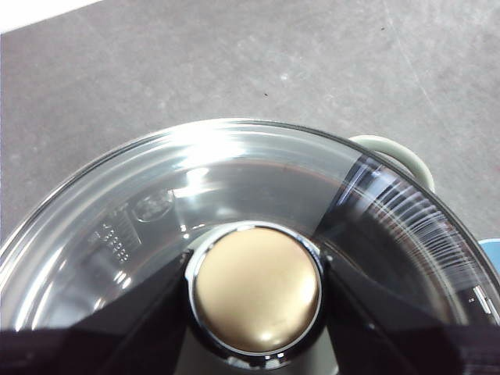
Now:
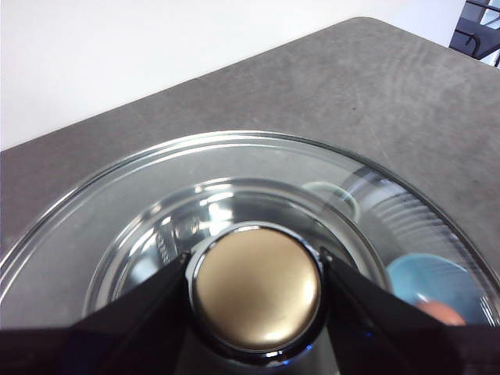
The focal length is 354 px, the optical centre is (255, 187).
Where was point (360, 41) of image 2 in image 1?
out of view
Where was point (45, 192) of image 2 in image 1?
out of view
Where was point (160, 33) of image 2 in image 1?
out of view
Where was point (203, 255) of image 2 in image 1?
moved
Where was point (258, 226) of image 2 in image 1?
moved
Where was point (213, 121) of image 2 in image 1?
[194, 38]
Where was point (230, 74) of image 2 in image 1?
out of view
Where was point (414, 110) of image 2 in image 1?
[459, 34]
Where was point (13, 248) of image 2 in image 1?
out of view
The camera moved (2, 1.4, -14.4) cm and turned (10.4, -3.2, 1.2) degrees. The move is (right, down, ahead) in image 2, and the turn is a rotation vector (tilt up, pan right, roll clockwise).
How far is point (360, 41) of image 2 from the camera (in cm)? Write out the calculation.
Same point in image 1: out of view, so can't triangulate
Depth ≈ 87.4 cm
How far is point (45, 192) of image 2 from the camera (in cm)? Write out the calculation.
Same point in image 1: out of view, so can't triangulate
Depth ≈ 53.8 cm
